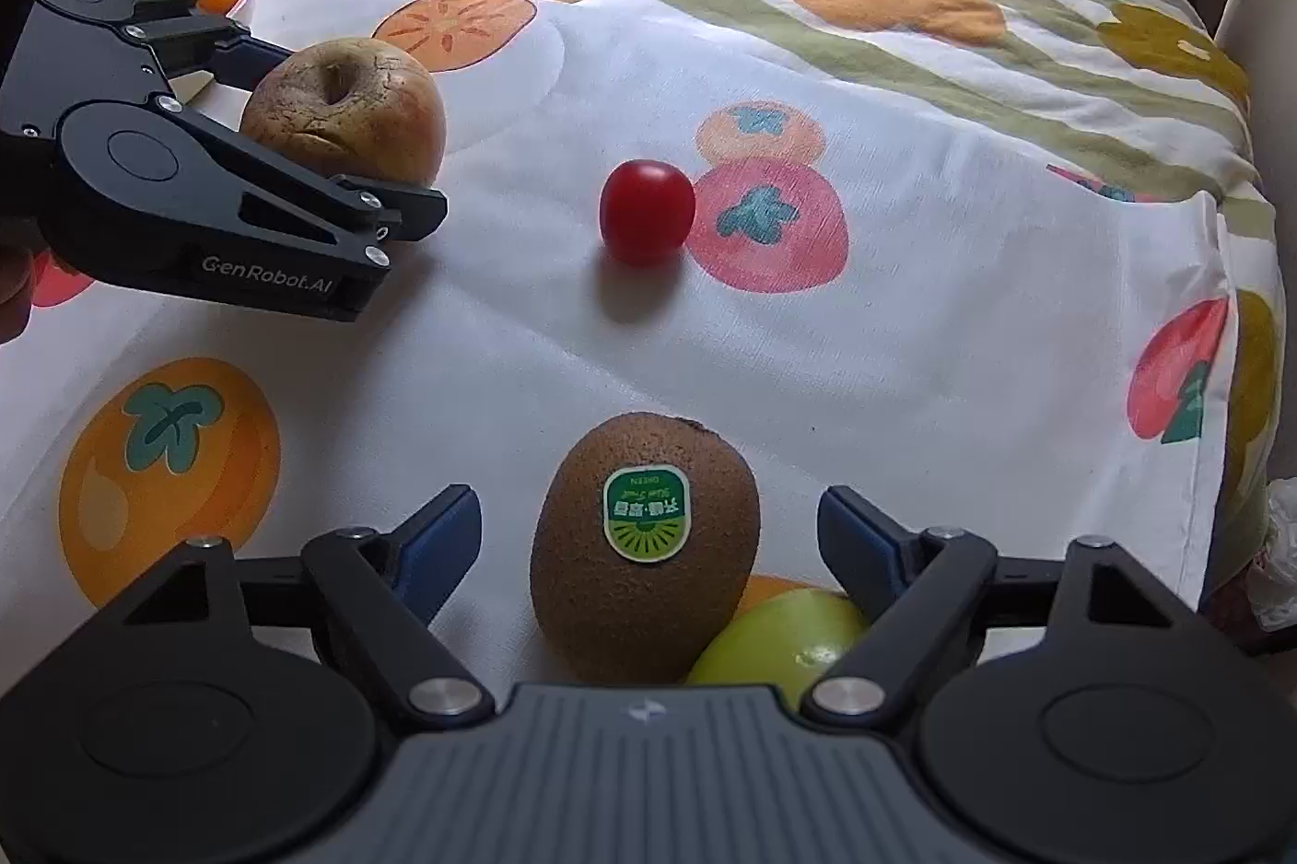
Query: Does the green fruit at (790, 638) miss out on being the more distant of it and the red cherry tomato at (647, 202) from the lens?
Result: Yes
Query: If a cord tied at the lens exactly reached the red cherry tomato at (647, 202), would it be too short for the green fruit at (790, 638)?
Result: No
